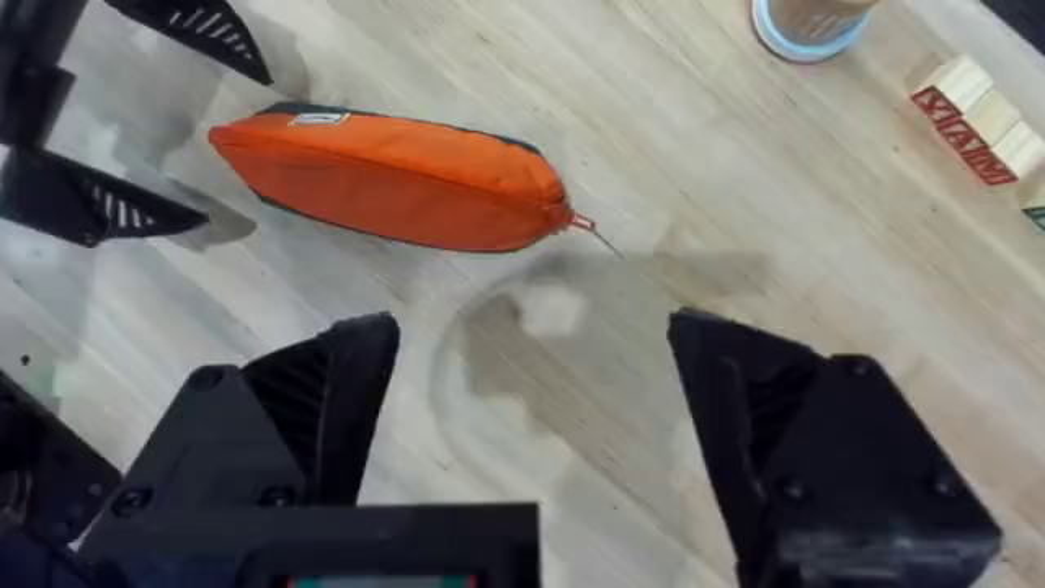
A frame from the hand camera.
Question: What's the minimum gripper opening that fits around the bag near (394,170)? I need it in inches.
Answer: 3.2 in.

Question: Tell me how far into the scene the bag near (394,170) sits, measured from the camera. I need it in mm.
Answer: 364 mm.

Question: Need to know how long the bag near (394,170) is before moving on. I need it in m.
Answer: 0.236 m.

